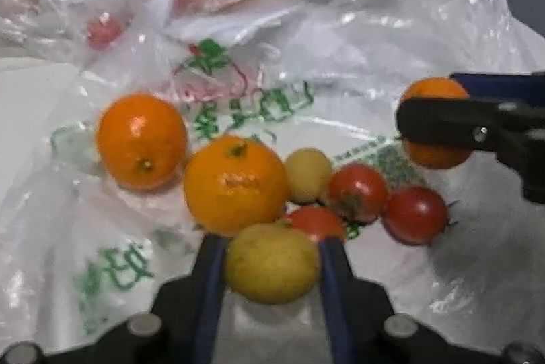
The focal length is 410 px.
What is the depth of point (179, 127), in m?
0.19
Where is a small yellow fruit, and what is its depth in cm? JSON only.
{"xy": [272, 262], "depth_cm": 10.7}
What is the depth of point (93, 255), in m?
0.17
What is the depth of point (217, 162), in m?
0.16
